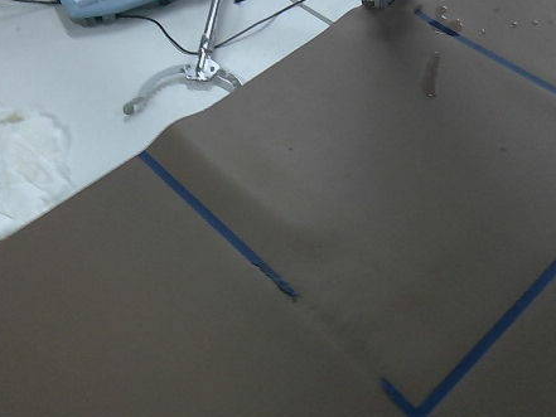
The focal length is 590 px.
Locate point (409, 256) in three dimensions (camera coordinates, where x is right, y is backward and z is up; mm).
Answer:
(124, -550, -45)

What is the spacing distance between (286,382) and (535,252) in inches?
10.66

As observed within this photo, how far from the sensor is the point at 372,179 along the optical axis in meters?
0.60

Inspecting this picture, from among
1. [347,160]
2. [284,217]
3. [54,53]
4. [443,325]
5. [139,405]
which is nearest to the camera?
[139,405]

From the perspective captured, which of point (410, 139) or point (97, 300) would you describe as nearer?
point (97, 300)

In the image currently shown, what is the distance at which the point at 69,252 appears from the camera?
0.54 m

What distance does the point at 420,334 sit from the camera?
0.51 metres

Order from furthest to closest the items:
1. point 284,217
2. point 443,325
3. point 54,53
point 54,53, point 284,217, point 443,325

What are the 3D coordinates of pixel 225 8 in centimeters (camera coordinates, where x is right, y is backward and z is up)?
(-8.1, -90.4, 30.7)

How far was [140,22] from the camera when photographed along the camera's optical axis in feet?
2.89

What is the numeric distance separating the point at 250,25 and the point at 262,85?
0.811 feet

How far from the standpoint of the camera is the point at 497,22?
0.75 m

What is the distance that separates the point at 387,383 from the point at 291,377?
7.9 centimetres

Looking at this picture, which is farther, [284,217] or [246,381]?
[284,217]

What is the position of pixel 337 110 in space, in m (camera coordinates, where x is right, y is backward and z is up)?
(0.066, -0.652, 0.109)

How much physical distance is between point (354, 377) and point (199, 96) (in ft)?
1.51

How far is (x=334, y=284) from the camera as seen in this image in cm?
53.1

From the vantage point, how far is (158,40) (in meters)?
0.86

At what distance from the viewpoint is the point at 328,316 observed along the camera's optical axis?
51.3cm

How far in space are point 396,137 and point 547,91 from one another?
0.671 feet

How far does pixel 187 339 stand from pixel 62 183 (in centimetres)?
31.0

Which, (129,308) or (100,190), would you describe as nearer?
(129,308)

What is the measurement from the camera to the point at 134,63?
32.72 inches
